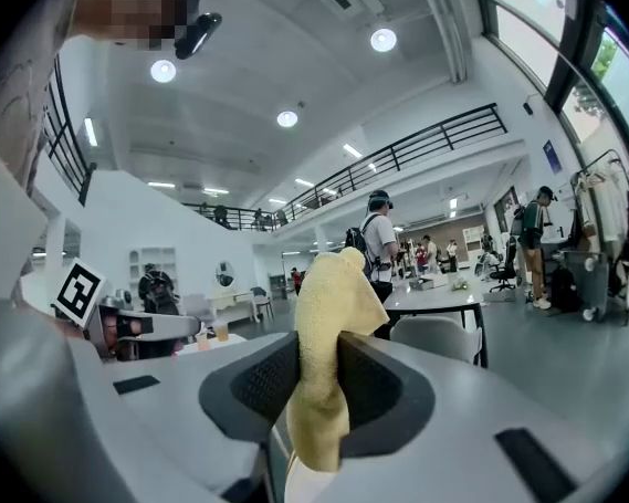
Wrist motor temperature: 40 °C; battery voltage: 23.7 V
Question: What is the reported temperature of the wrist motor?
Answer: The wrist motor temperature is reported as 40 °C.

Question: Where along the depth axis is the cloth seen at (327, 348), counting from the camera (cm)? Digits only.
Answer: 9

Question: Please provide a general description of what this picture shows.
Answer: The picture shows a wide-angle view of a bright, white indoor workspace with tables, chairs, several people and an upper level with black railings, while gripper jaws in the foreground hold a yellow item.

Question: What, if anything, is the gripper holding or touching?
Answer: A yellow cloth.

